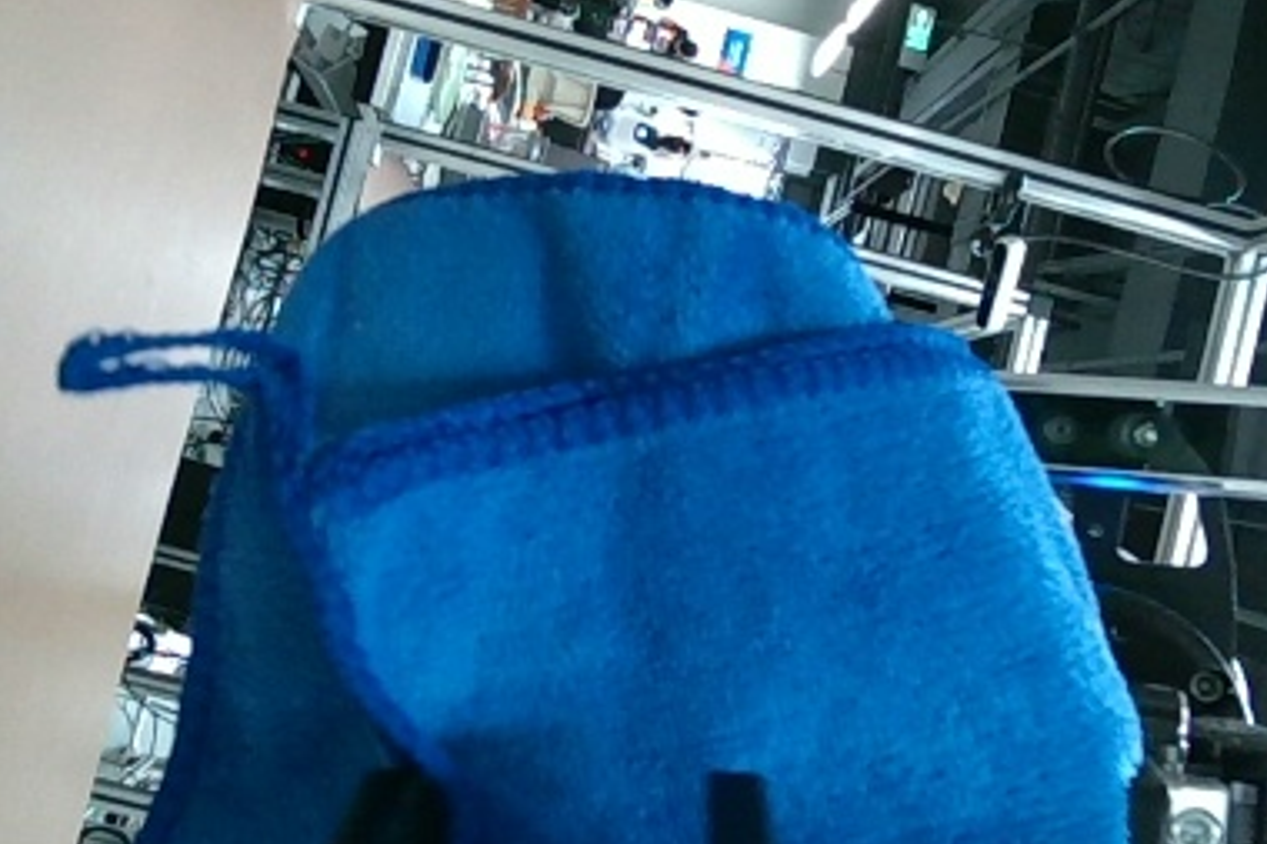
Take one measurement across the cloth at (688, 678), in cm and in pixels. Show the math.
True span ≈ 12.1 cm
Opposite edges: (188, 689), (1112, 669)
Span in pixels = √((1112 − 188)² + (689 − 669)²) = 924 px
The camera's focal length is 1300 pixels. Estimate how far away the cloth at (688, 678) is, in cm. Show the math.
Depth = focal length × true span / span in pixels = 1300 × 12.1 / 924 = 17.0 cm
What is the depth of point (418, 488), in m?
0.16
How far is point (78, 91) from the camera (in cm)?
94.3
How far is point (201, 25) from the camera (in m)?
1.16
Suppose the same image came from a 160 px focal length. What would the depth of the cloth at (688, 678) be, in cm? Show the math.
Depth = focal length × true span / span in pixels = 160 × 12.1 / 924 = 2.1 cm
